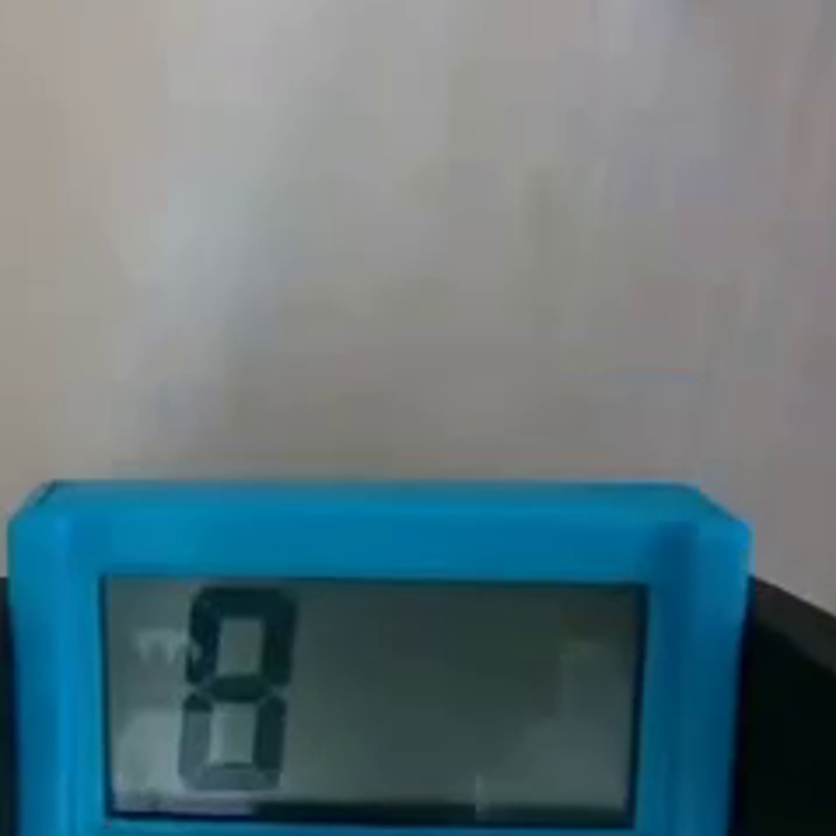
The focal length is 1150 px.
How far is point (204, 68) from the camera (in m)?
0.13
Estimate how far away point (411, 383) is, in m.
0.13
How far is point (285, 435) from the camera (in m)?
0.13
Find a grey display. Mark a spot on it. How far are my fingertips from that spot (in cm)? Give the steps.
Where the fingertips would meet: pixel (383, 635), depth ≈ 10.9 cm
Grey display: pixel (323, 697), depth ≈ 10.5 cm
Ahead = object depth − fingertip depth = 10.5 − 10.9 = -0.4 cm
Right of the fingertips ≈ -0.6 cm
Down from the fingertips ≈ 0.5 cm
Straight-line distance = √(ahead² + right² + down²) = √((-0.4)² + (-0.6)² + 0.5²) = 0.9 cm
